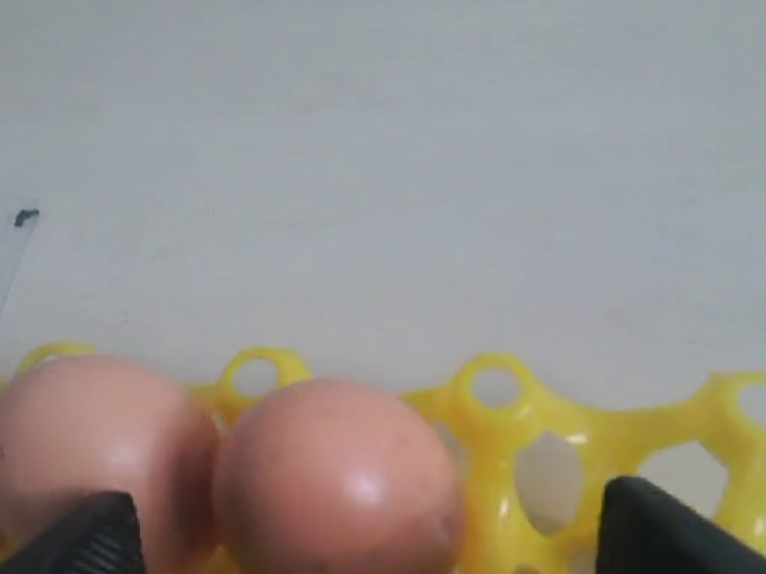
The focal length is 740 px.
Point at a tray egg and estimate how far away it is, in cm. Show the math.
Location: (331, 488)
Opposite edges: (217, 464), (460, 534)
Apparent size = √((460 − 217)² + (534 − 464)²) = 253 px
Actual size ≈ 4.4 cm
Distance = focal length × actual size / apparent size = 740 × 4.4 / 253 = 12.9 cm
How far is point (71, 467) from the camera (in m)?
0.130
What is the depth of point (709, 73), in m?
0.224
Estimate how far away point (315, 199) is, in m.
0.227
